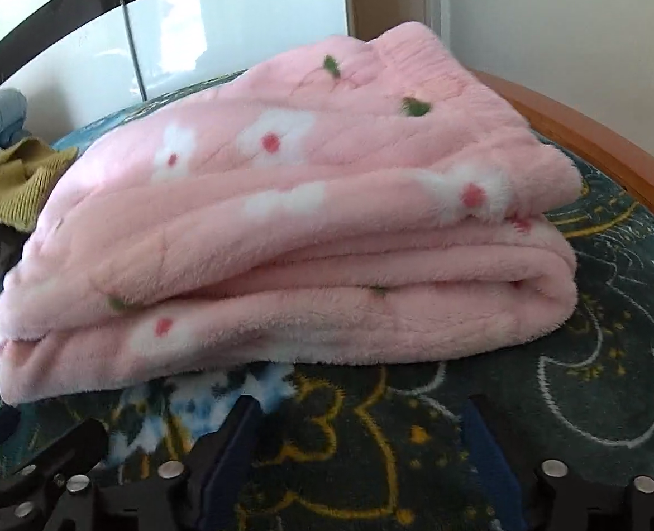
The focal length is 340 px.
Operator: How far back from the lens is pixel (434, 236)? No need to be exact. Answer in a sentence.
Robot: Pixel (434, 236) is at a depth of 11 cm.
Operator: Determine whether pixel (611, 90) or pixel (603, 440) is closer to the camera. Answer in a sentence.
Robot: Between pixel (611, 90) and pixel (603, 440), the lens is nearest to pixel (603, 440).
Operator: What is the distance between the camera and pixel (182, 316)? No need to be exact. Answer in a sentence.
Robot: Seen from the camera, pixel (182, 316) lies at a depth of 11 cm.
